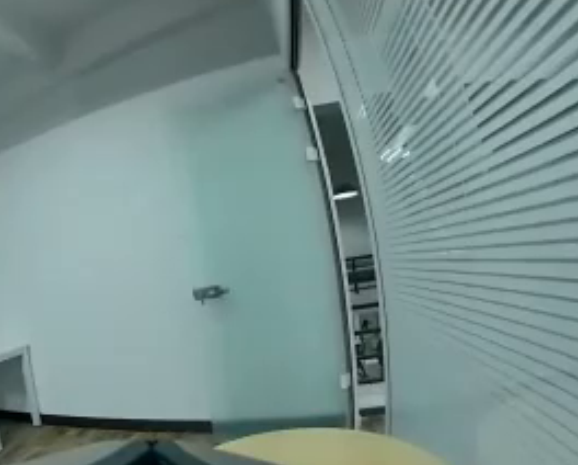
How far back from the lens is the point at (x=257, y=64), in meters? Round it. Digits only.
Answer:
2.15
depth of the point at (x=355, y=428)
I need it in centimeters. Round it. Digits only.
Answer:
200
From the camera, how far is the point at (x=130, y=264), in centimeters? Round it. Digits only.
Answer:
204
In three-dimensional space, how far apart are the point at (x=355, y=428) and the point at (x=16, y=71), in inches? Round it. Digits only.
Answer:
155
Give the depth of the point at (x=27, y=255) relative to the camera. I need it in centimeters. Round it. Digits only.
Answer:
202
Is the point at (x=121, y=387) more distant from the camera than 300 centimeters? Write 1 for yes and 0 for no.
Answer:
0
